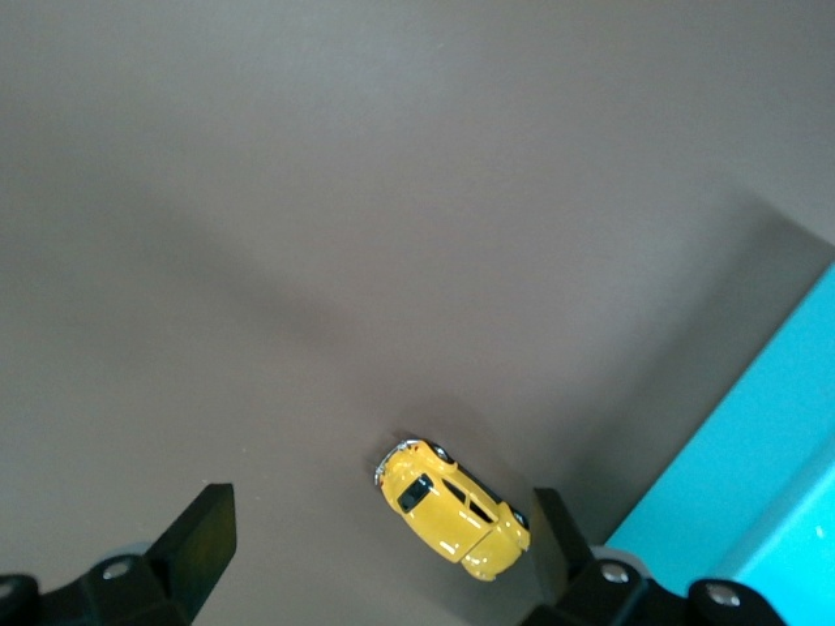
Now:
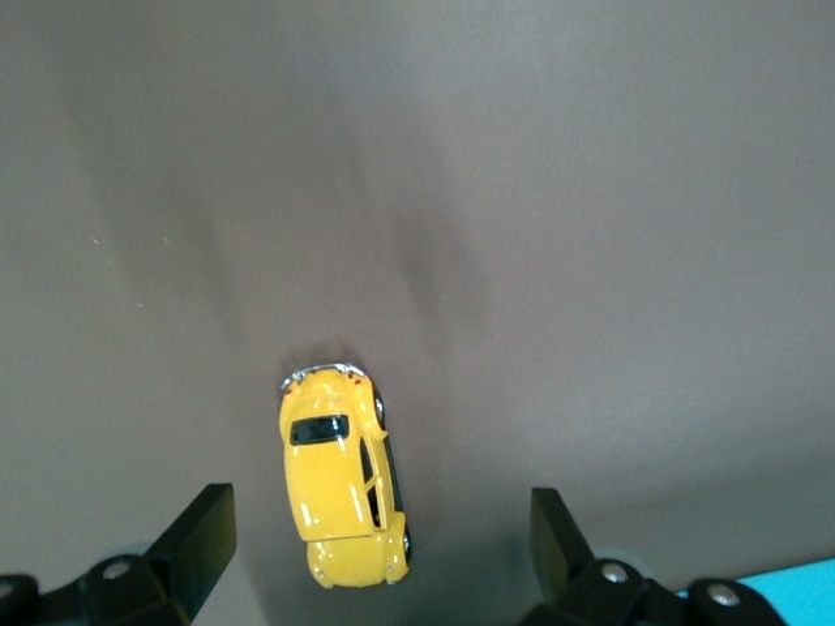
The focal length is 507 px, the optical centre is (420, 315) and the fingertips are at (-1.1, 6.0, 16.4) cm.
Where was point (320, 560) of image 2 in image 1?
[475, 566]
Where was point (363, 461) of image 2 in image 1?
[453, 491]
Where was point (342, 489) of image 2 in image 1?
[455, 517]
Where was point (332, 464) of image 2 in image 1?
[437, 507]
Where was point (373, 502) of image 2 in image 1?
[478, 510]
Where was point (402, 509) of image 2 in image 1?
[501, 499]
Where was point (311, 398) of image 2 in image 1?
[397, 477]
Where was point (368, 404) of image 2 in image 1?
[432, 456]
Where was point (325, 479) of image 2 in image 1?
[441, 518]
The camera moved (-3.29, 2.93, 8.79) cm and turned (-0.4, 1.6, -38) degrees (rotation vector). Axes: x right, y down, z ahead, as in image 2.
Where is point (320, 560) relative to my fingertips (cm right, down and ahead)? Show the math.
Same point in image 1: (475, 566)
Lens distortion: small, but the shift is too small to rely on once the turn is undone
Depth by eye ≈ 23.2 cm
Right of the camera = (x − centre x) × depth ÷ focal length = (320 − 420) × 23.2 ÷ 507 = -4.6 cm
Down from the camera = (y − centre y) × depth ÷ focal length = (560 − 315) × 23.2 ÷ 507 = 11.2 cm
Offset = (right, down, depth) − fingertips = (-4.6, 11.2, 23.2) − (-1.1, 6.0, 16.4) = (-3.5, 5.2, 6.8) cm
If I closed now, would that point be between the fingertips? no
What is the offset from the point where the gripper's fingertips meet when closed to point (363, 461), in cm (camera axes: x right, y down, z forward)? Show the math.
Same point in image 1: (453, 491)
Lens distortion: small
With the camera's turn undone = (453, 491) rotated by (0.4, -1.6, 38) degrees = (326, 466)
Parallax in x = 326 − 363 = -37 px
Pixels from centre = 326 − 420 = -94 px
Depth = (focal length × move right − pixels from centre × move ahead) ÷ parallax = (507 × (-3.29) − (-94) × 8.79) ÷ (-37) = (-1668.03 − (-826.26)) ÷ (-37) = -841.77 ÷ (-37) = 22.8 cm
Right of the camera = (x − centre x) × depth ÷ focal length = (363 − 420) × 22.8 ÷ 507 = -2.6 cm
Down from the camera = (y − centre y) × depth ÷ focal length = (461 − 315) × 22.8 ÷ 507 = 6.6 cm
Offset = (right, down, depth) − fingertips = (-2.6, 6.6, 22.8) − (-1.1, 6.0, 16.4) = (-1.5, 0.6, 6.4) cm
If I closed now, would that point be between the fingertips? no
